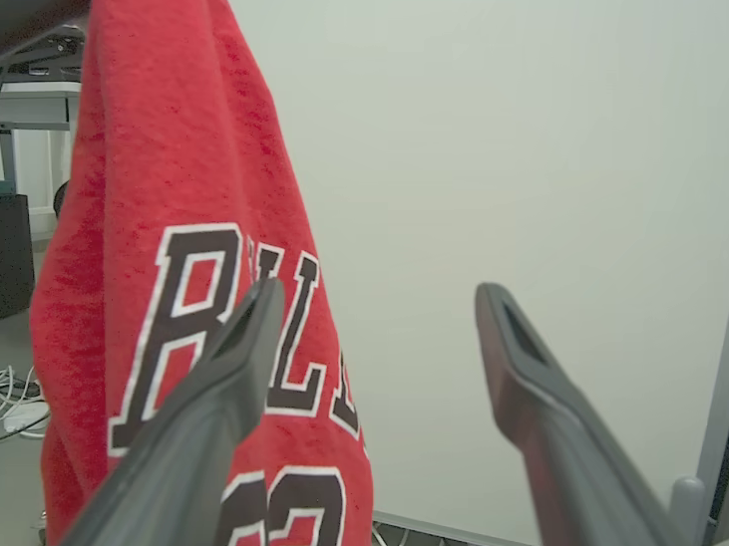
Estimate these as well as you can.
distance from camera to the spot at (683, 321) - 62 centimetres
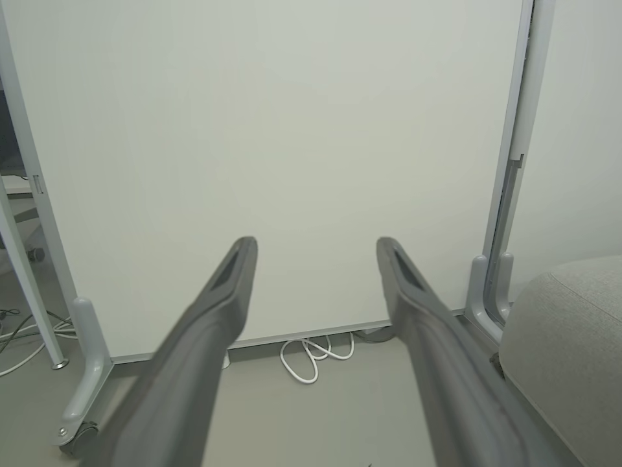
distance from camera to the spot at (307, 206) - 70 centimetres
